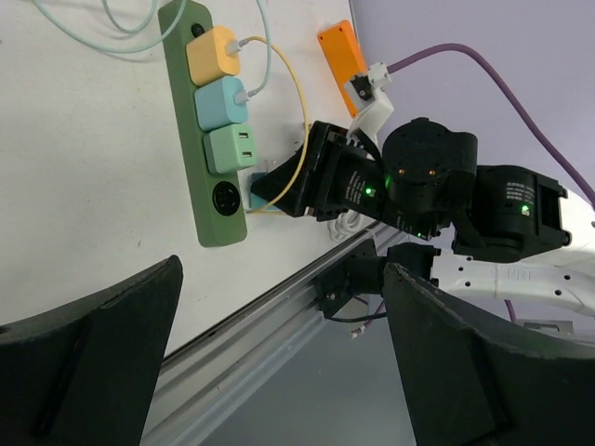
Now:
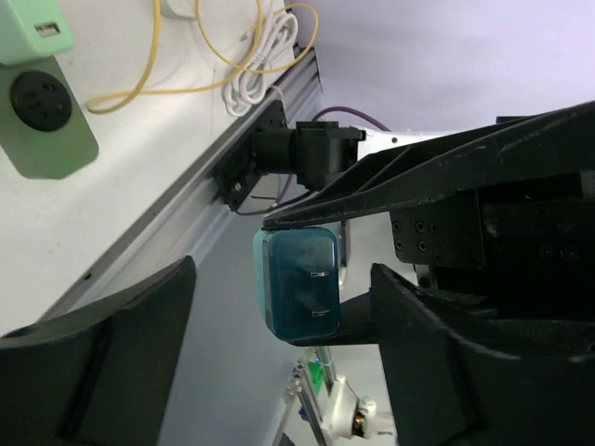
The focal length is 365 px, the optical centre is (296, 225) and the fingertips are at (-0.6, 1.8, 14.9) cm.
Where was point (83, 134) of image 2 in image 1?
[240, 222]
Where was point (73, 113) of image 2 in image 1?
[239, 209]
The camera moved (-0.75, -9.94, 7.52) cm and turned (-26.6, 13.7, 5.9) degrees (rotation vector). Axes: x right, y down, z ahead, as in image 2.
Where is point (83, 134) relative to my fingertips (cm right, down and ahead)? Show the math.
In image 1: (240, 222)
Lens distortion: small
Corrected for the turn = (240, 222) rotated by (26.6, -13.7, -5.9) degrees = (120, 43)
Parallax in y = 43 - 134 = -91 px
Pixels from centre = 43 - 225 = -182 px
Depth = (focal length × move down - pixels from centre × move ahead) / parallax = (365 × (-9.94) - (-182) × 7.52) / (-91) = (-3628.1 - (-1368.64)) / (-91) = -2259.46 / (-91) = 24.8 cm
Right of the camera ≈ -14.7 cm
Down from the camera ≈ -6.3 cm
Offset = (right, down, depth) - fingertips = (-14.7, -6.3, 24.8) - (-0.6, 1.8, 14.9) = (-14.1, -8.1, 9.9) cm
Would the fingertips close on that exact spot? no
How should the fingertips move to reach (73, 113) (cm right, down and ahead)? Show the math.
In image 1: (239, 209)
Lens distortion: small
Corrected for the turn = (239, 209) rotated by (26.6, -13.7, -5.9) degrees = (115, 25)
Parallax in y = 25 - 113 = -88 px
Pixels from centre = 25 - 225 = -200 px
Depth = (focal length × move down - pixels from centre × move ahead) / parallax = (365 × (-9.94) - (-200) × 7.52) / (-88) = (-3628.1 - (-1504)) / (-88) = -2124.1 / (-88) = 24.1 cm
Right of the camera = (x - centre x) × depth / focal length = (73 - 296) × 24.1 / 365 = -14.7 cm
Down from the camera = (y - centre y) × depth / focal length = (113 - 225) × 24.1 / 365 = -7.4 cm
Offset = (right, down, depth) - fingertips = (-14.7, -7.4, 24.1) - (-0.6, 1.8, 14.9) = (-14.1, -9.2, 9.2) cm
Would the fingertips close on that exact spot? no
